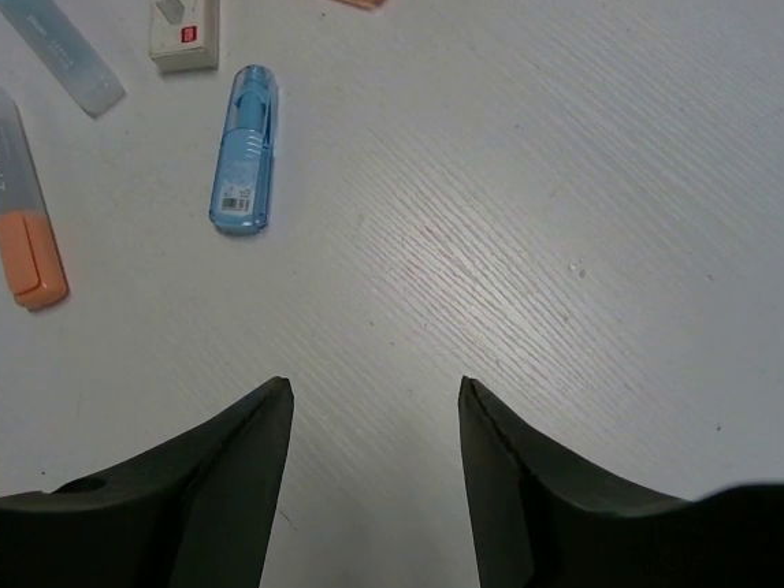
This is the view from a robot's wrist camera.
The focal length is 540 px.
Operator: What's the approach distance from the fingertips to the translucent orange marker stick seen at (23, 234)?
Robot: 11.5 cm.
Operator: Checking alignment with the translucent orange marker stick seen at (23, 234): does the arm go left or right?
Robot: Left.
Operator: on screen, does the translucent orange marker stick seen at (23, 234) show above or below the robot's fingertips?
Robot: Above.
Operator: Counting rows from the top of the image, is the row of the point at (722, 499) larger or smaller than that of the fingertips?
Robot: Larger.
